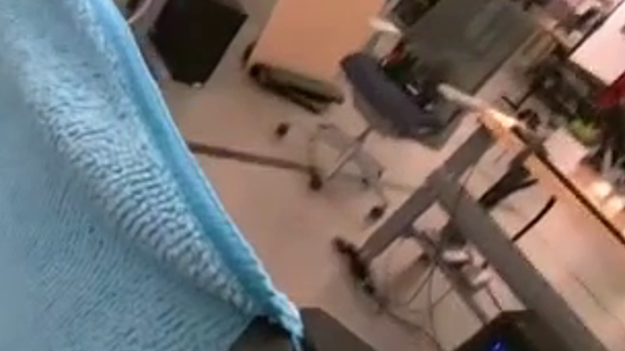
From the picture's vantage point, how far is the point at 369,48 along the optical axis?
12.401 feet

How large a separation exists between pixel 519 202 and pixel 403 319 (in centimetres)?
64.4

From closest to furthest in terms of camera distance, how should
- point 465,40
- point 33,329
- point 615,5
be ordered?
point 33,329, point 465,40, point 615,5

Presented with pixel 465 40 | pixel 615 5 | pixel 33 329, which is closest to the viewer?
pixel 33 329

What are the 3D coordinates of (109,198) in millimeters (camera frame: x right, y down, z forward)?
(-40, 4, 127)

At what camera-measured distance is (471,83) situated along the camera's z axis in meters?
3.344

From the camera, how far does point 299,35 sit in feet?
12.033

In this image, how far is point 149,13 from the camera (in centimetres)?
301.7

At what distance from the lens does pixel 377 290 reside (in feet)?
8.948

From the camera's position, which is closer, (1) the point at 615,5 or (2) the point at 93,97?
(2) the point at 93,97

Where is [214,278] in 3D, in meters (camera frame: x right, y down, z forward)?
(-0.017, 0.018, 0.114)

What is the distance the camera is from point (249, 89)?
139.53 inches

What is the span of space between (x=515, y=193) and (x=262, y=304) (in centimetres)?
276.4

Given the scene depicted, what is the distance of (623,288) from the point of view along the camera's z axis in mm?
2316

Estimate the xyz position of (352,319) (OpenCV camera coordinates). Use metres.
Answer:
(0.141, 0.536, 2.484)

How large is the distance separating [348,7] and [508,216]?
5.037 feet

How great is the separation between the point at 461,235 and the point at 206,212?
274.3 cm

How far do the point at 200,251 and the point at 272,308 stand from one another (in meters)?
0.018

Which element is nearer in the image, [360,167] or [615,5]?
[360,167]

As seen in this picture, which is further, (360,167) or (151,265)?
(360,167)

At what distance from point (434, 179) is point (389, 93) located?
0.561m

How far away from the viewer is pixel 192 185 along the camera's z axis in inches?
4.83

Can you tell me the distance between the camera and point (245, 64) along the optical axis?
12.054 feet
